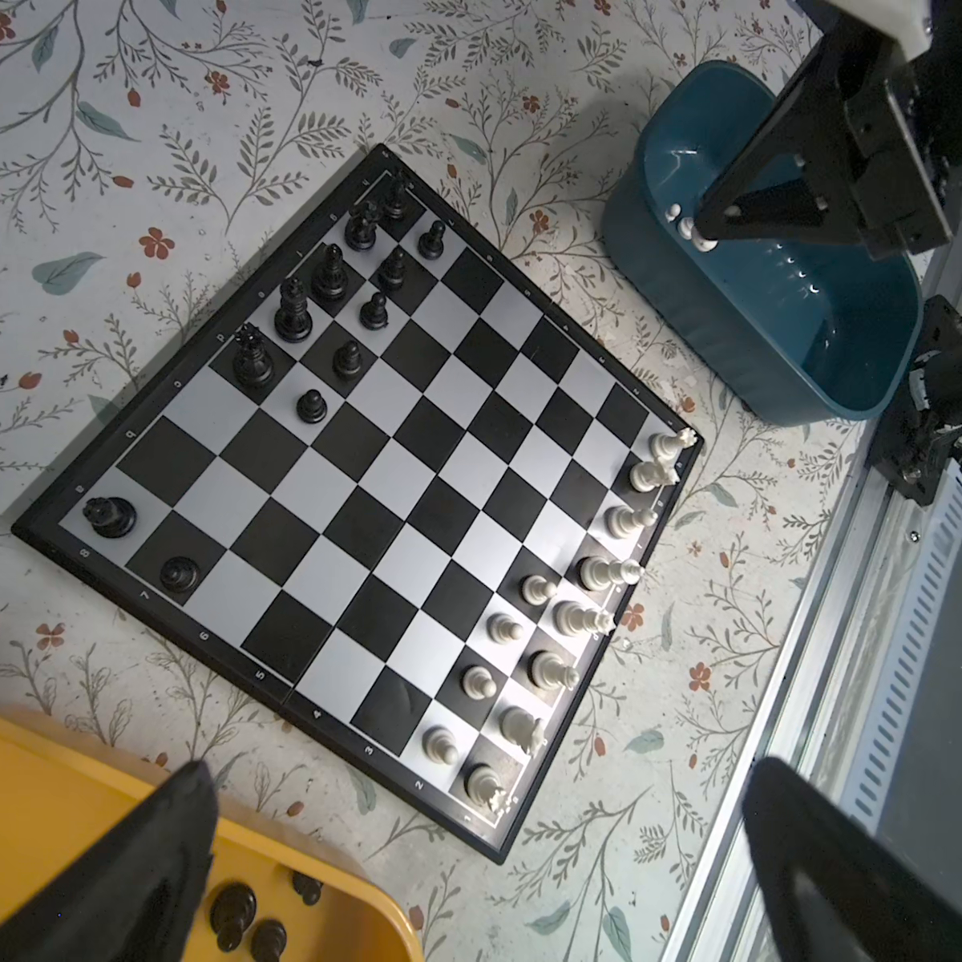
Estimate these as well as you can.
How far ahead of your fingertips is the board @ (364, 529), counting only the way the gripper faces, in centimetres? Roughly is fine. 19
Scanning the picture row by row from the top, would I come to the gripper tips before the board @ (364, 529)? no
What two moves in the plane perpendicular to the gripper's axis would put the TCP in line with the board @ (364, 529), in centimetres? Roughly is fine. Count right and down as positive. (-6, 7)
